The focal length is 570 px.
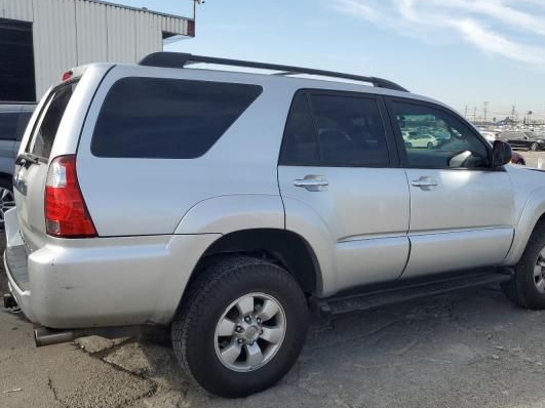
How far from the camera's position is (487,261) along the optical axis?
4.45 m

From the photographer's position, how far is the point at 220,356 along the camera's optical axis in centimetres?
317

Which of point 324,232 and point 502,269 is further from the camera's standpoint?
point 502,269

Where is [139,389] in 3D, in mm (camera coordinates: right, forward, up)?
(-802, 3407, -1114)

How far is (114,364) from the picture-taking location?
148 inches

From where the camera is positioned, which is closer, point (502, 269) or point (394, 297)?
point (394, 297)

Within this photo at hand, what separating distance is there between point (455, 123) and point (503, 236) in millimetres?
970

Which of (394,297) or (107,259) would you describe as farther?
(394,297)

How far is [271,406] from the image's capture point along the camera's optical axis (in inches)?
126

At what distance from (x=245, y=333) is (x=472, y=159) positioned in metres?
2.29

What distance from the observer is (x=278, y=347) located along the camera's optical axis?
3.36m

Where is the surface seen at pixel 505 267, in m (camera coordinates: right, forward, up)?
(1.95, 4.69, -0.53)

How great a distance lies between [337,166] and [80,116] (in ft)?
5.13

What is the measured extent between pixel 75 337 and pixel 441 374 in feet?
7.43

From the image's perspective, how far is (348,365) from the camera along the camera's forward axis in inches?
149

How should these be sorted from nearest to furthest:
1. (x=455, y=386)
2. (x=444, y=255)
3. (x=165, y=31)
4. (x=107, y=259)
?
(x=107, y=259) → (x=455, y=386) → (x=444, y=255) → (x=165, y=31)

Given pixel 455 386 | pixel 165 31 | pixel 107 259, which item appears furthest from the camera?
pixel 165 31

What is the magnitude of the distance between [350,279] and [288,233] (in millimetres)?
598

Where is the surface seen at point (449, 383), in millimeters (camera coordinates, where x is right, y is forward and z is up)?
(1105, 3497, -1127)

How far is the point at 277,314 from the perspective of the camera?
334 centimetres

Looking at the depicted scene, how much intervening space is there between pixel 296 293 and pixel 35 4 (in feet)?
49.1

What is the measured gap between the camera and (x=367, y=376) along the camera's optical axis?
3.60m

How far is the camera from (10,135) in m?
8.00
